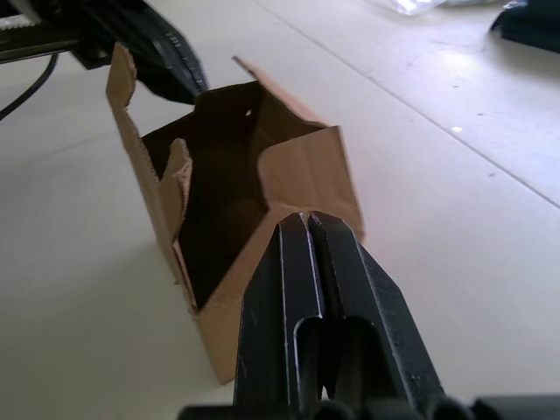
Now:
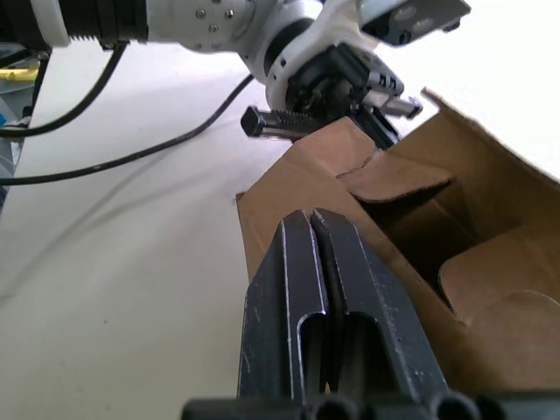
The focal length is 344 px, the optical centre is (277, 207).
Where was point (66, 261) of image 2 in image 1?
out of view
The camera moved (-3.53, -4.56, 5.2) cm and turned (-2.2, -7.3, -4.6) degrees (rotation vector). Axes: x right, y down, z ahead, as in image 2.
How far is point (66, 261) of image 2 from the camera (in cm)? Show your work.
In image 1: out of view, so can't triangulate
Depth: about 20.4 cm
